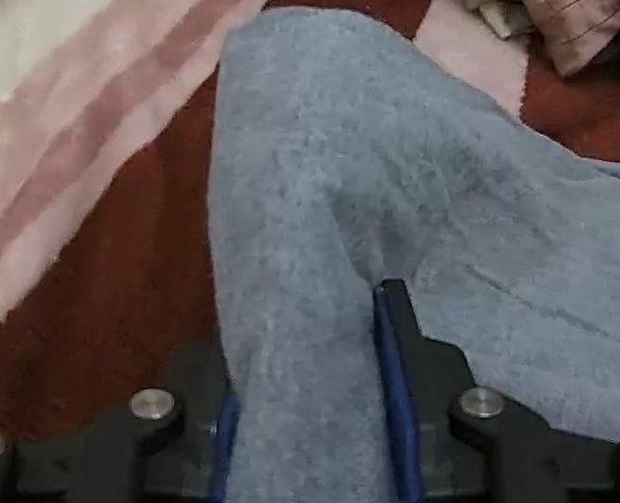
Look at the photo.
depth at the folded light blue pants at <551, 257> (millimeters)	153
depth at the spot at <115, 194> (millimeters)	188
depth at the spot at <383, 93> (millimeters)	137
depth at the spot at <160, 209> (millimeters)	187
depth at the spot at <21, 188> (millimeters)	183
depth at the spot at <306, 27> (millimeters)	144
